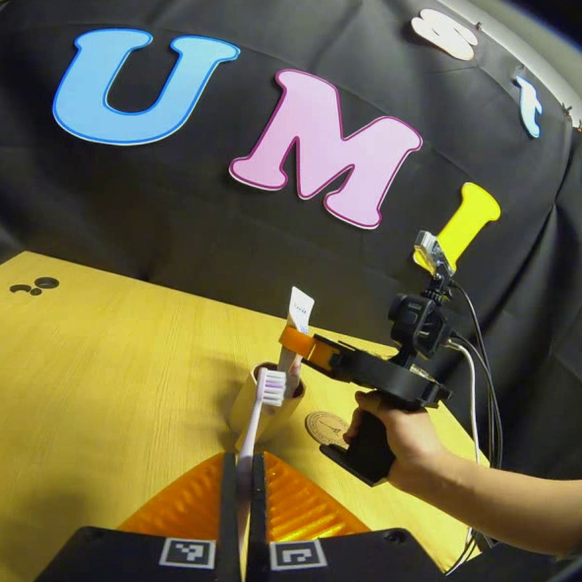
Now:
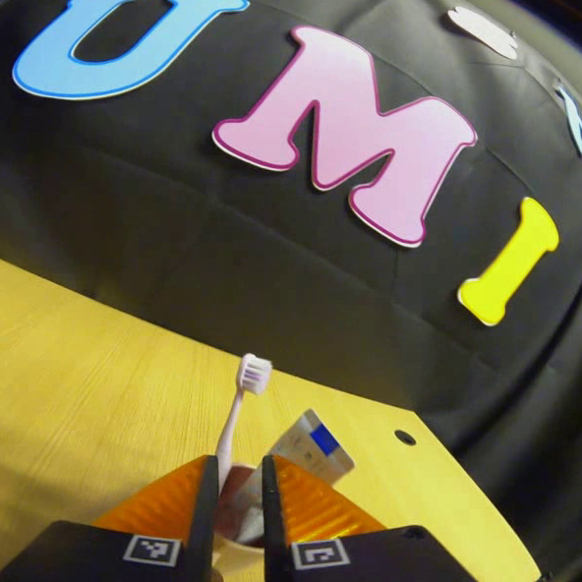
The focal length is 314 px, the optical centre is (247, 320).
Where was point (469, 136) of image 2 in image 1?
[415, 142]
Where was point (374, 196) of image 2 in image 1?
[341, 198]
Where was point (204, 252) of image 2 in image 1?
[230, 245]
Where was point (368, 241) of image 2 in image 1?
[340, 228]
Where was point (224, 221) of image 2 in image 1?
[242, 224]
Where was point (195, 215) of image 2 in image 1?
[222, 222]
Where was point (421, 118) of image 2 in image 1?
[374, 137]
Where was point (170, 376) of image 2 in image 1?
[219, 328]
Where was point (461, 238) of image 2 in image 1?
[412, 218]
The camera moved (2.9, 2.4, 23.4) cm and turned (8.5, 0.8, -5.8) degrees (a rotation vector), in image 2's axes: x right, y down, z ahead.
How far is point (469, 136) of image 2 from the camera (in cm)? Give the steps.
Match in image 1: (415, 142)
Lens distortion: too large to triangulate
Depth by eye ≈ 32.4 cm
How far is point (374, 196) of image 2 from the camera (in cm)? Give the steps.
Match in image 1: (341, 198)
Lens distortion: too large to triangulate
Depth by eye ≈ 38.9 cm
